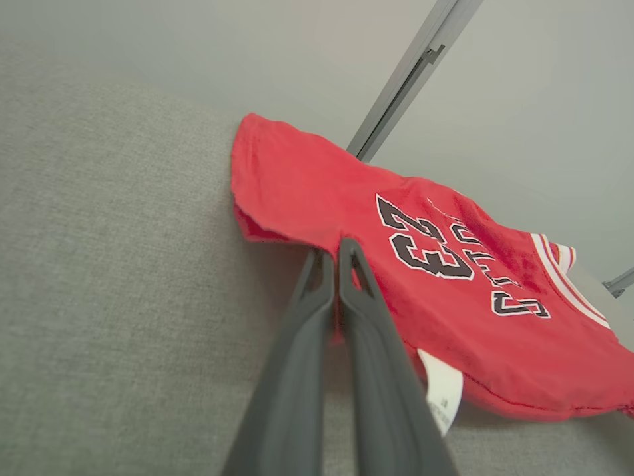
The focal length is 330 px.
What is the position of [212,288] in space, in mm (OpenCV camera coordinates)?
(-54, 26, 177)

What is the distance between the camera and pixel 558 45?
54.1 cm

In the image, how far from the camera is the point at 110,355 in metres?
0.138

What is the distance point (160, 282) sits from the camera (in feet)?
0.549

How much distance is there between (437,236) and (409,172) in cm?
43.5

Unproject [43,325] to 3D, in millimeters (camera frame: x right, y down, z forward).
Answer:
(-107, 34, 135)

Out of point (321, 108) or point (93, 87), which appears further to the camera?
point (321, 108)

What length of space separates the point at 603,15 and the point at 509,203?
0.417 m

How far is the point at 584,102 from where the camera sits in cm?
61.2

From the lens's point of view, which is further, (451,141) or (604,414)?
(451,141)

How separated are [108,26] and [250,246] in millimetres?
527

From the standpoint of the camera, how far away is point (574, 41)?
535 millimetres

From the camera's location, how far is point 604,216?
82.3 cm

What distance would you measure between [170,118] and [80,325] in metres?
0.192

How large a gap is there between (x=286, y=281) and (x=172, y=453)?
0.099 meters

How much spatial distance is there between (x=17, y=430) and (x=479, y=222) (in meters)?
0.403

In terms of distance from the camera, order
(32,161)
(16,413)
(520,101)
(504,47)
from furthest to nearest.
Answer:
(520,101) → (504,47) → (32,161) → (16,413)

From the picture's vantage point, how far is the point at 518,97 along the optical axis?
23.85 inches

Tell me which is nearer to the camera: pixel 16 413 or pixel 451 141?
pixel 16 413

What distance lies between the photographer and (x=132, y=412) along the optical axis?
0.129 m

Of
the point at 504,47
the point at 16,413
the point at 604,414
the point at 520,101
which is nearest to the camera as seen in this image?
the point at 16,413

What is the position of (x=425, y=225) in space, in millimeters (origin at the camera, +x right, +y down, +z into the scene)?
(111, -13, 328)

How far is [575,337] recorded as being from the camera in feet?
0.919
